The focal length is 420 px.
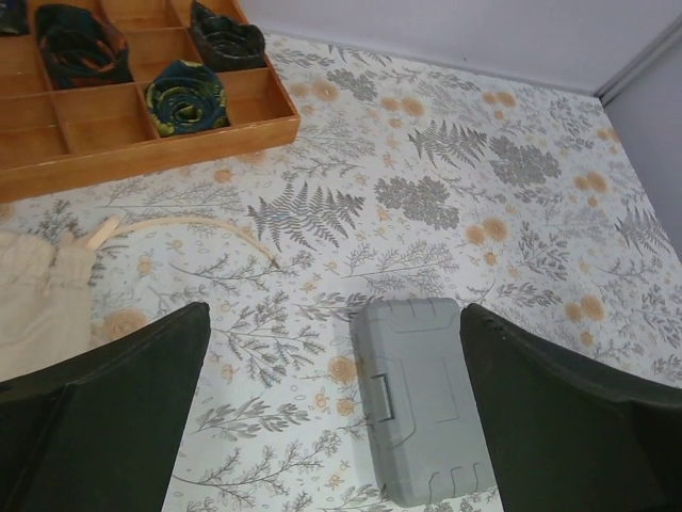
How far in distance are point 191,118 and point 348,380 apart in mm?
348

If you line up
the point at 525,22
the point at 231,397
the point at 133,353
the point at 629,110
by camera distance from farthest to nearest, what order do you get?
1. the point at 629,110
2. the point at 525,22
3. the point at 231,397
4. the point at 133,353

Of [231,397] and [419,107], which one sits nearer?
[231,397]

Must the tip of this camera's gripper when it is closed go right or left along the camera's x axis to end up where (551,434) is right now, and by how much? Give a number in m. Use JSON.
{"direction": "right", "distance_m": 0.048}

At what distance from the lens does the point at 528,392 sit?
9.8cm

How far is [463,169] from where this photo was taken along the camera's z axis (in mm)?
642

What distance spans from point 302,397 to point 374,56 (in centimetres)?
56.5

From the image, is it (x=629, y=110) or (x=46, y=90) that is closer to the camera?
(x=46, y=90)

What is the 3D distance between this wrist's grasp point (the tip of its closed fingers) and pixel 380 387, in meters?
0.28

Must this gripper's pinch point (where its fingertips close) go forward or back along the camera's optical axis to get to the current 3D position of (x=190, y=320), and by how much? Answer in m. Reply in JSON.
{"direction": "back", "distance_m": 0.018}

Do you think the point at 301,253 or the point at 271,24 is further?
the point at 271,24

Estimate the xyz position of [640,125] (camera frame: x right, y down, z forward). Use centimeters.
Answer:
(59.8, -27.4, 82.4)

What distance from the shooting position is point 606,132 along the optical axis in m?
0.82

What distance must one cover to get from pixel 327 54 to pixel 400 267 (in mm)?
377

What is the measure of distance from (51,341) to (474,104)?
70.0 cm

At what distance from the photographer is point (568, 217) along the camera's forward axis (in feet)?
2.20

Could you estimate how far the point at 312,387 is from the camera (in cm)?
43.0

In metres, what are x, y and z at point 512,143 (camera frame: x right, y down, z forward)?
(0.289, -0.203, 0.708)

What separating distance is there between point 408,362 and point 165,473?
0.33 metres

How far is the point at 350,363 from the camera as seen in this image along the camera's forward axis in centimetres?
45.3

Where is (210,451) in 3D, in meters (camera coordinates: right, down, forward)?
(-0.122, 0.174, 0.377)

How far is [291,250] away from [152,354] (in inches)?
15.24

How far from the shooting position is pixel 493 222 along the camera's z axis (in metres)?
0.61

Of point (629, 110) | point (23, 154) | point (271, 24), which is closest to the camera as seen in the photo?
point (23, 154)

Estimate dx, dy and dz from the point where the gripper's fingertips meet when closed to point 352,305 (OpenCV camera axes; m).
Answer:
(0.014, 0.032, 0.334)

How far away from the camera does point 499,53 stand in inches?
30.21

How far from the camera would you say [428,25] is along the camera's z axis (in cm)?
69.3
